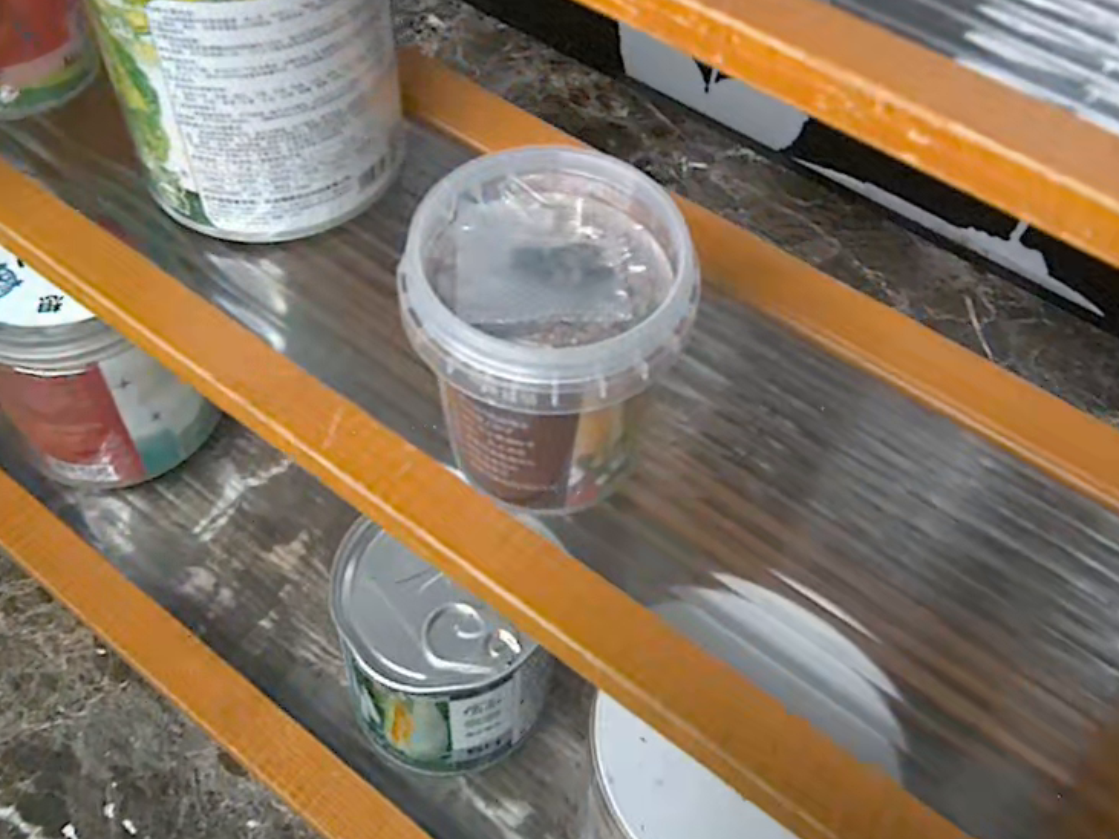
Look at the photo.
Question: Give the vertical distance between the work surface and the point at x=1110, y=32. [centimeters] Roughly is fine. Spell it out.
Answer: twenty-nine centimetres

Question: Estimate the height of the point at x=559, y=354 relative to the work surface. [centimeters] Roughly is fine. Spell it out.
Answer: twenty-two centimetres

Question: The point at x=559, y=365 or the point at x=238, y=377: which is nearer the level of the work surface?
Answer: the point at x=238, y=377

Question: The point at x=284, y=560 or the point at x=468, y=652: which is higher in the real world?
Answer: the point at x=468, y=652

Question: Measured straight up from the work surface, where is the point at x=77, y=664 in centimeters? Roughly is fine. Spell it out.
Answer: zero centimetres

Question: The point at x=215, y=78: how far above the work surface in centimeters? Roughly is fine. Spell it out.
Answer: twenty-one centimetres

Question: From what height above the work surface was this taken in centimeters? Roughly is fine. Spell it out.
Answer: thirty-nine centimetres

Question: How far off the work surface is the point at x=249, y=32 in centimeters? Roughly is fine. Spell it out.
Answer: twenty-three centimetres

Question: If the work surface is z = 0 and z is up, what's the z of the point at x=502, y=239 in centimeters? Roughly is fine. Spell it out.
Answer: twenty-one centimetres

